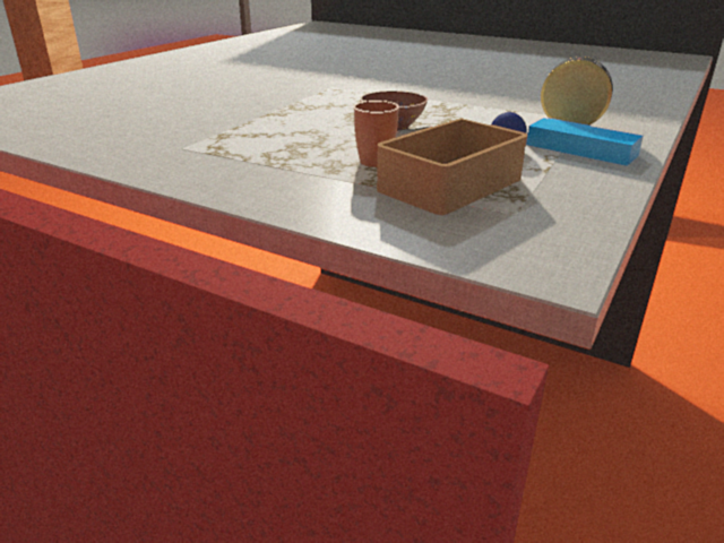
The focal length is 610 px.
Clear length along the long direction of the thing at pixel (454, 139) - 5.0 in
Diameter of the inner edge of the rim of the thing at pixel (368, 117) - 1.8 in
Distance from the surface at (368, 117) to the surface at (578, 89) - 11.8 in
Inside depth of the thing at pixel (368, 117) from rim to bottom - 2.3 in
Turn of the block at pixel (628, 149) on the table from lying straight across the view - 37°
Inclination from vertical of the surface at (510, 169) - 0°
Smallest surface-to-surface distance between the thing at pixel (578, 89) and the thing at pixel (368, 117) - 9.2 in
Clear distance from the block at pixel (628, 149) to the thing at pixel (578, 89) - 1.7 in
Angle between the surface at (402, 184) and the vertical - 0°
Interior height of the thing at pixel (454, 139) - 1.7 in
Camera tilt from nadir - 60°
